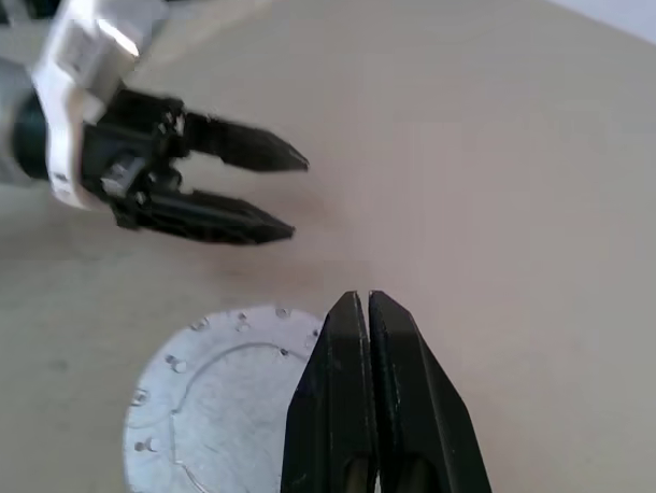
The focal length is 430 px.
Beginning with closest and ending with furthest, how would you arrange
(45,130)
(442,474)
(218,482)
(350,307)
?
(442,474) → (350,307) → (218,482) → (45,130)

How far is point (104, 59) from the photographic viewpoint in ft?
0.514

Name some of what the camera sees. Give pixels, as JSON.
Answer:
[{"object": "lid", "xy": [222, 402]}]

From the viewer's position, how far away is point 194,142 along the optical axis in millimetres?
219

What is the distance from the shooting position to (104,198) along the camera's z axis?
0.179m

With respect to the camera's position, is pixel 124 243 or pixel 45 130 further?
pixel 124 243

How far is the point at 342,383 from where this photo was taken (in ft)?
0.221

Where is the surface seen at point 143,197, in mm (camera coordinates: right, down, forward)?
(-77, -21, 176)

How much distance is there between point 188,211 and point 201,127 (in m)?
0.064

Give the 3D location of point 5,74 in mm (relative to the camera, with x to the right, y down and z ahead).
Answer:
(-134, -71, 171)

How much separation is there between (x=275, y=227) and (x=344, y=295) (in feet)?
0.300

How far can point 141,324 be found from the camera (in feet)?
0.720

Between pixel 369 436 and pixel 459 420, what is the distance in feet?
0.050

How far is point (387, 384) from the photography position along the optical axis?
0.071m

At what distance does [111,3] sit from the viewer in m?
0.149

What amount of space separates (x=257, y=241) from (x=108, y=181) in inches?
2.57

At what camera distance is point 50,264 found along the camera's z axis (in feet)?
0.795

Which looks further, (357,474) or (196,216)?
(196,216)
